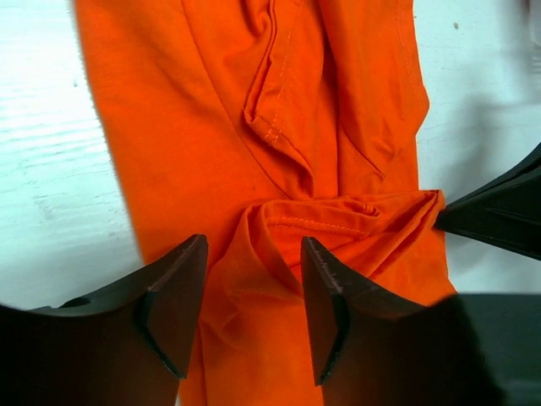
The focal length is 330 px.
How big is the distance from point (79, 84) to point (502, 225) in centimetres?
28.8

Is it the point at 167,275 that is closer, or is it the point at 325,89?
the point at 167,275

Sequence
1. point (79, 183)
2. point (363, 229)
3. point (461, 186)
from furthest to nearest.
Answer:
point (461, 186)
point (363, 229)
point (79, 183)

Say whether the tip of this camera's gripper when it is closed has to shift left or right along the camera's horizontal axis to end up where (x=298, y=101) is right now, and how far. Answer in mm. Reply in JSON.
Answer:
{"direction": "right", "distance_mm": 25}

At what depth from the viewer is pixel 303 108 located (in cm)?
19.1

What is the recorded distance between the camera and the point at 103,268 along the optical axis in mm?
161

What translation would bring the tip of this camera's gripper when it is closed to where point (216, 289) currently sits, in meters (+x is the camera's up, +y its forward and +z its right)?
(-0.028, 0.027, -0.020)

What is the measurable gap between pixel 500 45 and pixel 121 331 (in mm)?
409

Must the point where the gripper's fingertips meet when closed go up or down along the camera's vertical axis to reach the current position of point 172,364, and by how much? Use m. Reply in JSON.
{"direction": "down", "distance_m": 0.031}

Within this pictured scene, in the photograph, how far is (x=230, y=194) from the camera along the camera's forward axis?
7.37 inches

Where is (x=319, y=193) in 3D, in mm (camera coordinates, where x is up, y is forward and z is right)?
(8, 214, 36)

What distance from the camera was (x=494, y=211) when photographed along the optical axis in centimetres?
24.4

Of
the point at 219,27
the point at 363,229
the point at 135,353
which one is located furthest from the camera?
the point at 363,229

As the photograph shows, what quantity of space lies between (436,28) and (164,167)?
0.845ft

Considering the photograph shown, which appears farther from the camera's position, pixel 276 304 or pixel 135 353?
pixel 276 304

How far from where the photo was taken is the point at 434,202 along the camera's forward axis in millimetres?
251

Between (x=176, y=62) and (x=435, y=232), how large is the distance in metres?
0.23

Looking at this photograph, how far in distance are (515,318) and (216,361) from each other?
177 mm

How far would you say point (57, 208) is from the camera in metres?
0.15

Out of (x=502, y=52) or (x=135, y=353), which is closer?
(x=135, y=353)

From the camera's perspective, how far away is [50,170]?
149 millimetres

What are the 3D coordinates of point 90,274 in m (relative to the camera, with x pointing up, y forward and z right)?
(-0.033, 0.158, -0.083)

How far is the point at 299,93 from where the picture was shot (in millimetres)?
189

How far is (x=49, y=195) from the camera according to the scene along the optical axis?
5.88 inches

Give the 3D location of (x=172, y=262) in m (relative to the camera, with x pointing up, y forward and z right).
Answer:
(-0.018, 0.108, -0.030)

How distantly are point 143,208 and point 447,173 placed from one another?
250mm

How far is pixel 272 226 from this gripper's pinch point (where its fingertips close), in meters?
0.04
